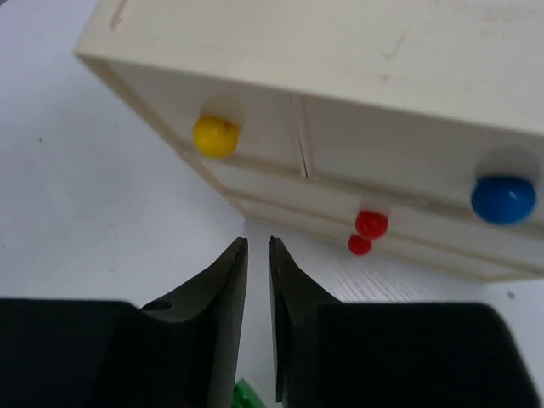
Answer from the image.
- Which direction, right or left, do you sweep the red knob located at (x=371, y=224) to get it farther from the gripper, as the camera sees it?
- Right.
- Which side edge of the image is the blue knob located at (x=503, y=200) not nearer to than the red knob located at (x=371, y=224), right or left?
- Left.
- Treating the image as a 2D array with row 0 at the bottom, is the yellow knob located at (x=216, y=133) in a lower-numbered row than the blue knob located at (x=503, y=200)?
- No.
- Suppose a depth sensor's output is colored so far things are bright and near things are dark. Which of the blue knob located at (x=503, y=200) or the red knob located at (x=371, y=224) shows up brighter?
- The red knob.
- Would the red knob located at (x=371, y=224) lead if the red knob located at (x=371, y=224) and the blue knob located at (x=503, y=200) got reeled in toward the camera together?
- No.
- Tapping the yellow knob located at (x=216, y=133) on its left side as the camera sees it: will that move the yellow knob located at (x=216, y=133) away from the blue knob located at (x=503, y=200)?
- No.
